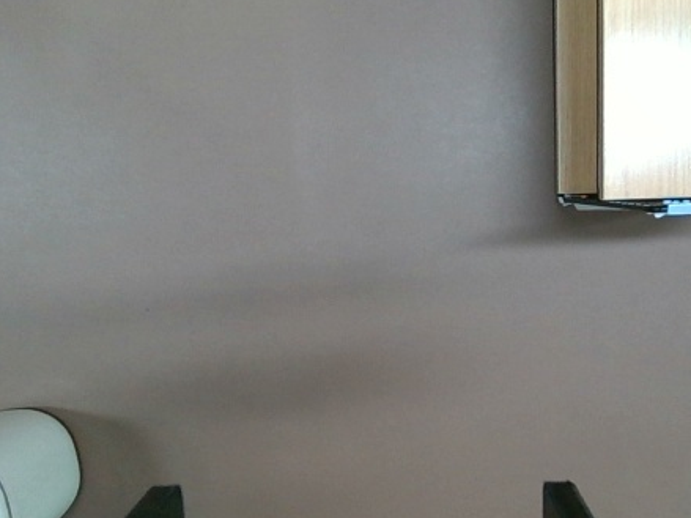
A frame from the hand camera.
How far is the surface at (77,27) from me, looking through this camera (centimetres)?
Approx. 61.6 centimetres

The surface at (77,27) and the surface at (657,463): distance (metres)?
Approx. 0.727 metres

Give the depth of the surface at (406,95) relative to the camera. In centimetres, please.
Approx. 58.4 centimetres

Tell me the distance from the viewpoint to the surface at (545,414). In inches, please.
Approx. 23.8 inches

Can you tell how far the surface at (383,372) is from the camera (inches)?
Approx. 24.4 inches

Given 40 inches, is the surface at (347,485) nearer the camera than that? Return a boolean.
True

